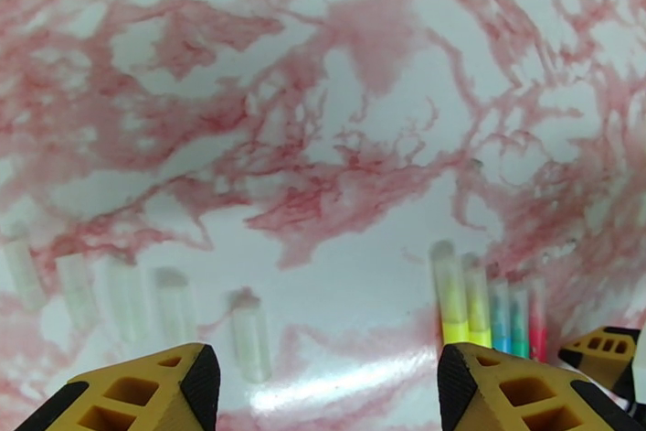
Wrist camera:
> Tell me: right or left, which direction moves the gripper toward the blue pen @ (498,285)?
Right.
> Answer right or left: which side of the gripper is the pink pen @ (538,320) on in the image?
Right.
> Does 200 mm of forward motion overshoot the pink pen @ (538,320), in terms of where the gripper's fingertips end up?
Yes.
